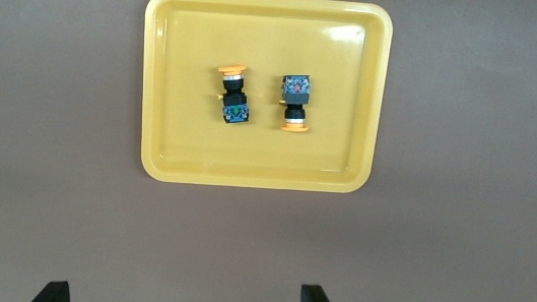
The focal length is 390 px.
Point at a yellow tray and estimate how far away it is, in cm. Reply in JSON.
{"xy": [182, 160], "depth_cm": 59.3}
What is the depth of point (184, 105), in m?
0.574
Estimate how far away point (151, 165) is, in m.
0.572
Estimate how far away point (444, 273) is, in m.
0.634
